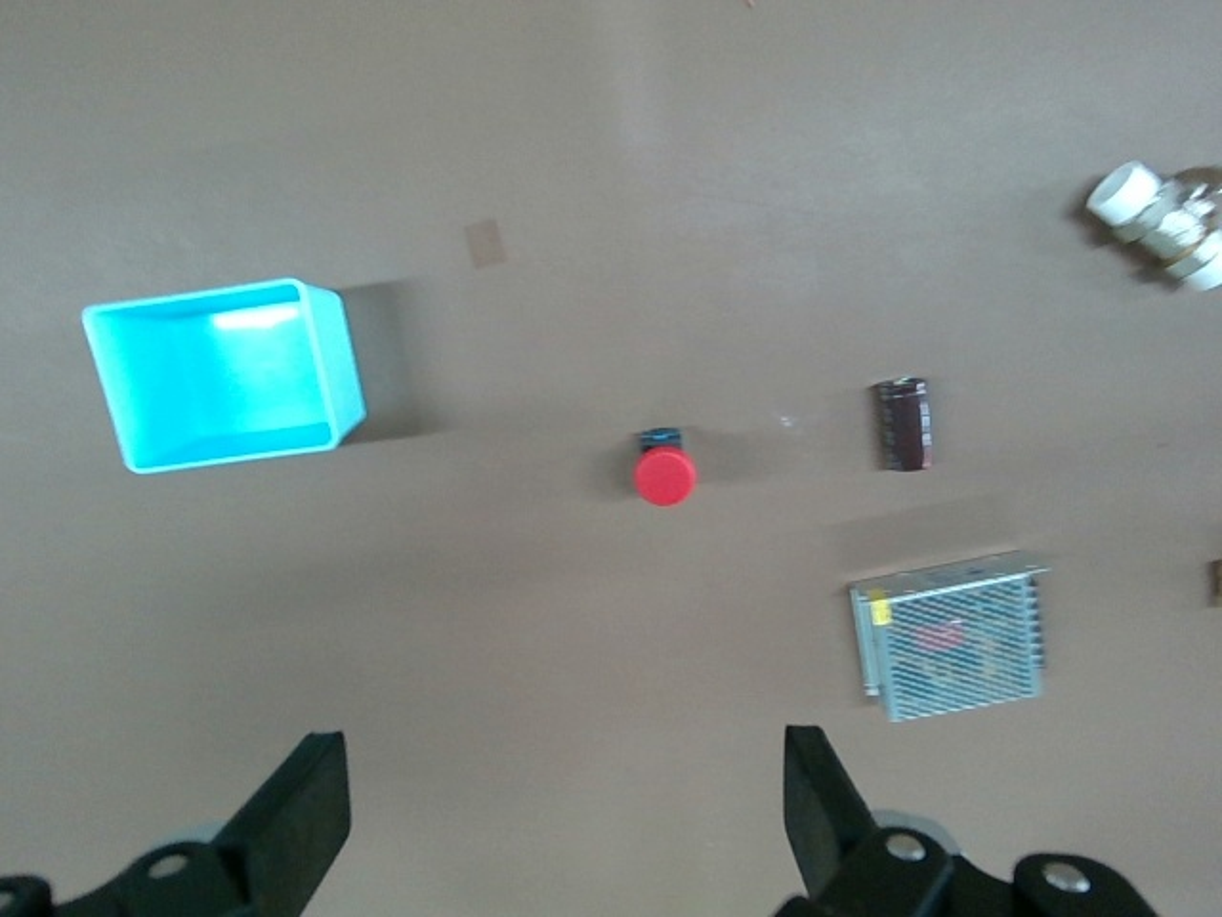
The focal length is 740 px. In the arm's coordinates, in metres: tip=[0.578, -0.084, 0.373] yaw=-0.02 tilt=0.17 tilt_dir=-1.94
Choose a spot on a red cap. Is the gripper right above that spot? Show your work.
Red cap: pixel (663, 469)
Where the gripper would land: (633, 422)
Error right in the image: about 0.021 m
Error up in the image: about -0.017 m
Image right, in the arm's axes = (cos(yaw), sin(yaw)) = (cos(-0.02), sin(-0.02)) = (1.000, -0.020)
Image up, in the arm's axes = (-sin(yaw), cos(yaw)) = (0.020, 1.000)
Move = error right * image right + error up * image up = 0.021 * (1.000, -0.020) + (-0.017) * (0.020, 1.000) = (0.021, -0.017) m
Goal = tip + move = (0.578, -0.084) + (0.021, -0.017) = (0.599, -0.101) m
Length of the move = sqrt(0.021^2 + (-0.017)^2) = 0.027 m
Lined up (within 0.02 m)? 0.027 >= 0.02, so no
